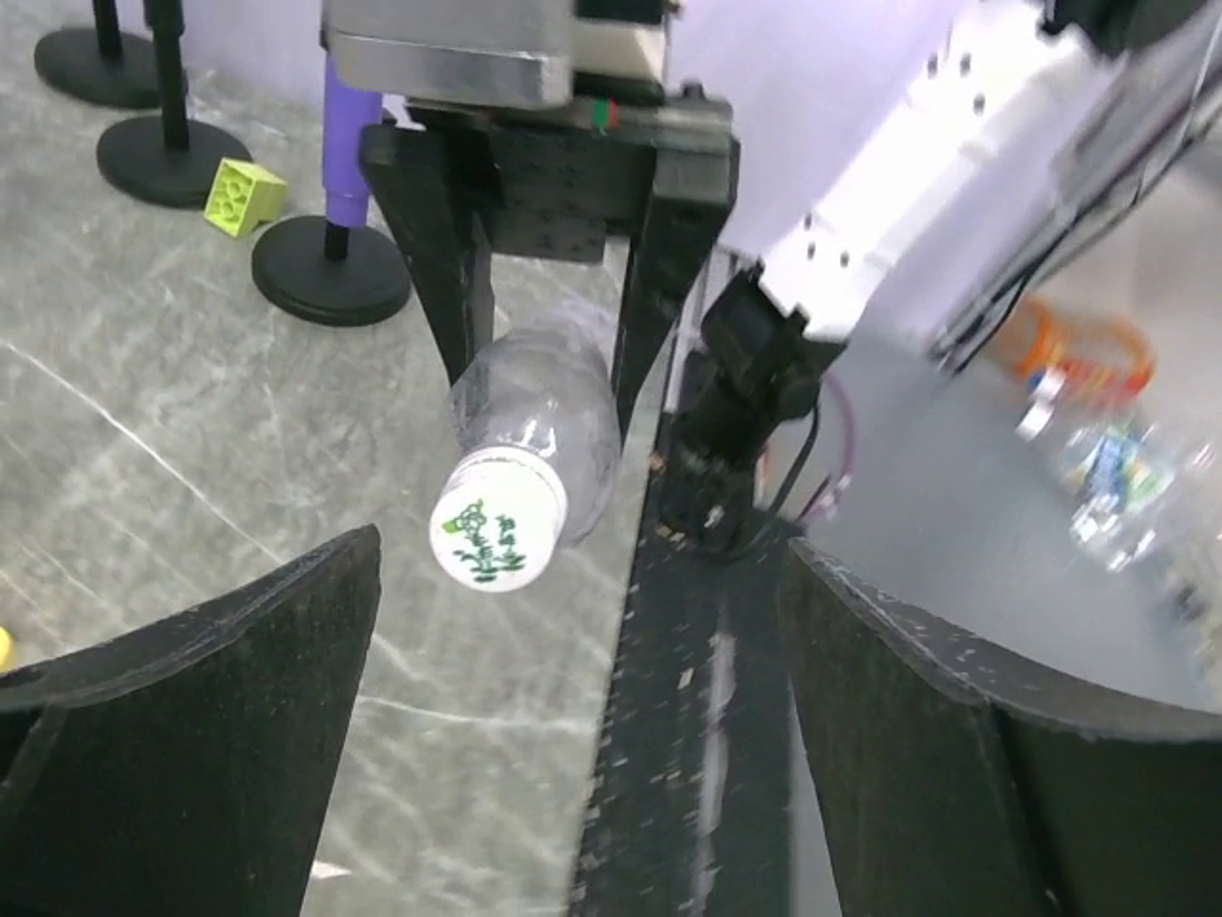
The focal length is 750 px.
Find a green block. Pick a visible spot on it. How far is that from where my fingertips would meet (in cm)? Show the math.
Where the fingertips would meet: pixel (578, 552), depth ≈ 14.9 cm
Green block: pixel (249, 195), depth ≈ 55.1 cm
Ahead = object depth − fingertip depth = 55.1 − 14.9 = 40.2 cm
Right of the fingertips ≈ -26.1 cm
Down from the fingertips ≈ -21.7 cm
Distance = √(ahead² + right² + down²) = √(40.2² + (-26.1)² + (-21.7)²) = 52.6 cm
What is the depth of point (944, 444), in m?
0.702
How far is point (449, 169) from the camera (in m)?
0.178
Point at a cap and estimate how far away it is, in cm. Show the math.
Location: (503, 505)
Edges: (466, 585), (532, 453)
Apparent size = √((532 − 466)² + (585 − 453)²) = 148 px
Real size ≈ 3.6 cm
Depth = focal length × real size ÷ apparent size = 750 × 3.6 ÷ 148 = 18.2 cm
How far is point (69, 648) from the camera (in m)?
0.352
